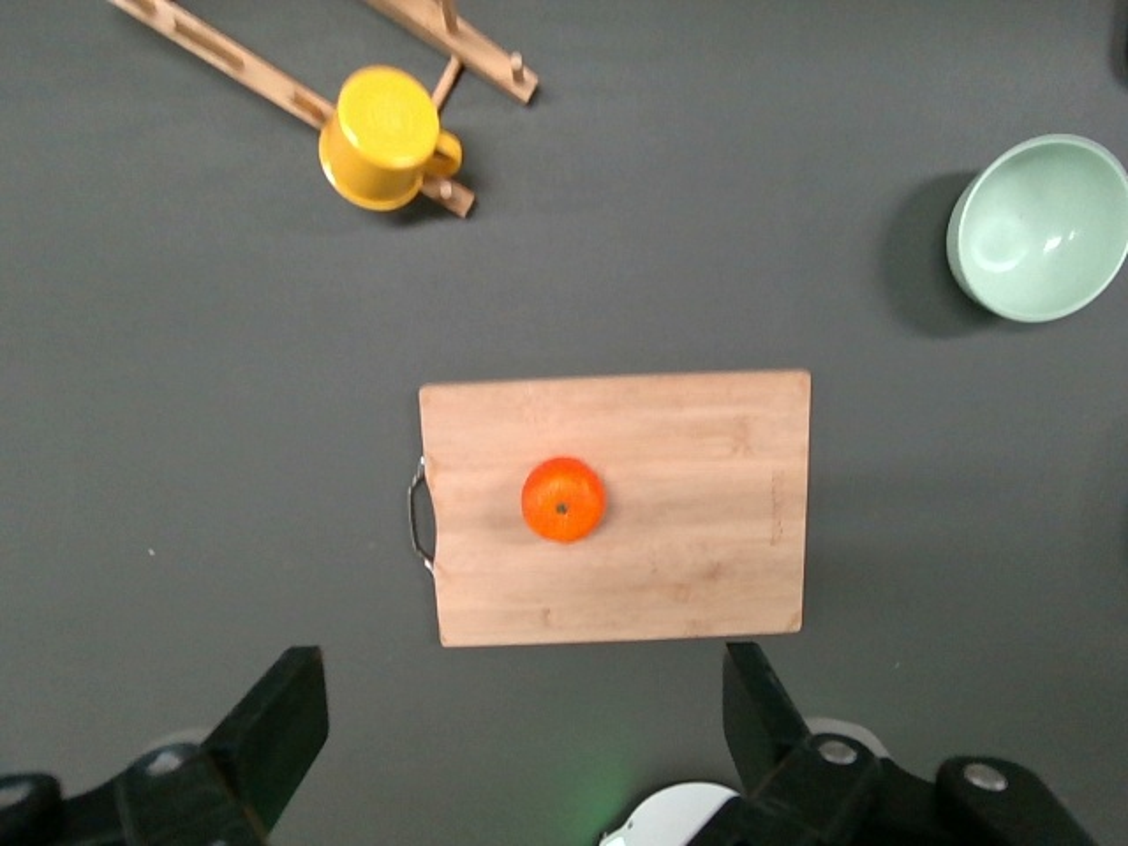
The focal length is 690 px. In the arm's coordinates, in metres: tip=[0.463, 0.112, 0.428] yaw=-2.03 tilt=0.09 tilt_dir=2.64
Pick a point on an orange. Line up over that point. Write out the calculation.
Orange: pixel (561, 494)
Where the gripper would land: (558, 416)
Offset right in the image ≈ 0.002 m
Offset up in the image ≈ -0.054 m
Image right, in the arm's axes = (cos(yaw), sin(yaw)) = (cos(-2.03), sin(-2.03)) = (-0.443, -0.896)
Image up, in the arm's axes = (-sin(yaw), cos(yaw)) = (0.896, -0.443)
Move = offset right · image right + offset up · image up = 0.002 · (-0.443, -0.896) + (-0.054) · (0.896, -0.443) = (-0.049, 0.022) m
Target = tip + move = (0.463, 0.112) + (-0.049, 0.022) = (0.414, 0.134) m
Length of the move = √((-0.049)² + 0.022²) = 0.054 m
Lined up to begin with (within 0.02 m)? 0.054 ≥ 0.02, so no
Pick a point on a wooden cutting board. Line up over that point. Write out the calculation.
Wooden cutting board: pixel (698, 453)
Where the gripper would land: (558, 416)
Offset right in the image ≈ 0.120 m
Offset up in the image ≈ -0.035 m
Image right, in the arm's axes = (cos(yaw), sin(yaw)) = (cos(-2.03), sin(-2.03)) = (-0.443, -0.896)
Image up, in the arm's axes = (-sin(yaw), cos(yaw)) = (0.896, -0.443)
Move = offset right · image right + offset up · image up = 0.120 · (-0.443, -0.896) + (-0.035) · (0.896, -0.443) = (-0.085, -0.092) m
Target = tip + move = (0.463, 0.112) + (-0.085, -0.092) = (0.378, 0.020) m
Length of the move = √((-0.085)² + (-0.092)²) = 0.125 m
Lined up to begin with (within 0.02 m)? 0.125 ≥ 0.02, so no
